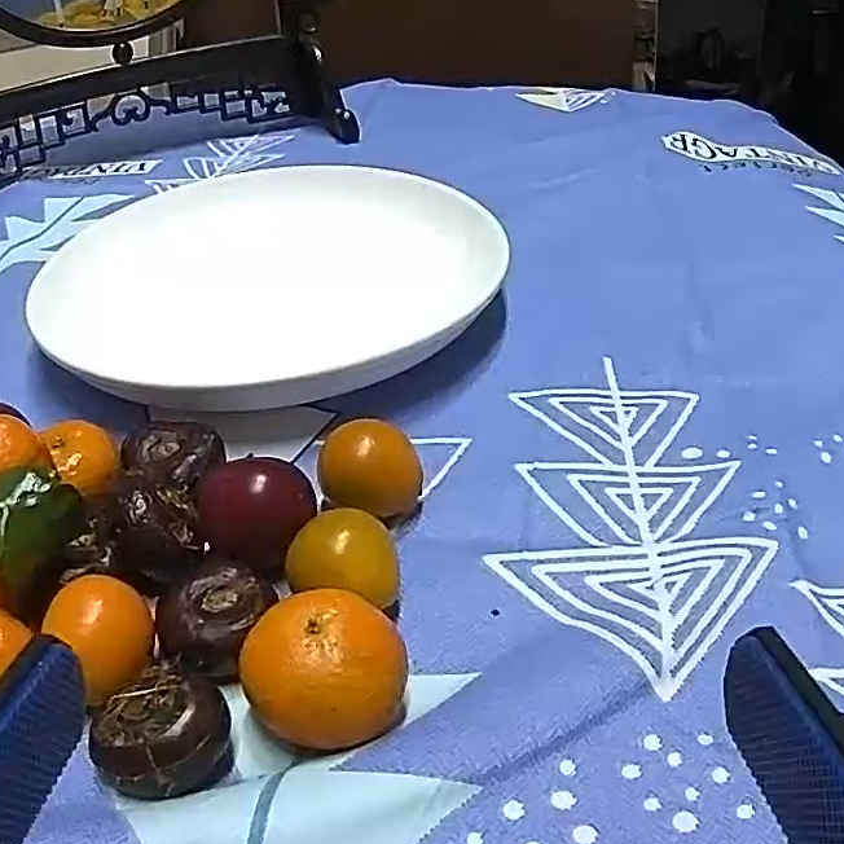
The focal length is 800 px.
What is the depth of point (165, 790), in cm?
19.2
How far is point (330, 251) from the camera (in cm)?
47.0
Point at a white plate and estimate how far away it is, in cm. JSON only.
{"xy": [263, 289], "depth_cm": 43.9}
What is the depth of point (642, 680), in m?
0.226
